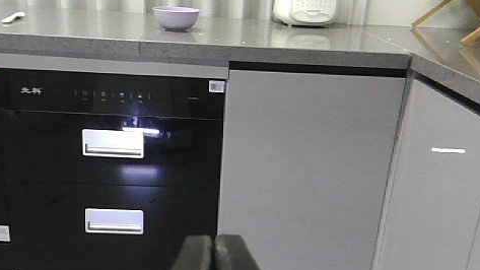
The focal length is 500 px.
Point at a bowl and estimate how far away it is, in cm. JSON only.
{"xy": [173, 17], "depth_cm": 140.3}
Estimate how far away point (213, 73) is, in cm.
130.4
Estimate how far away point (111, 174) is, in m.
1.403
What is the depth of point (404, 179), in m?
1.305
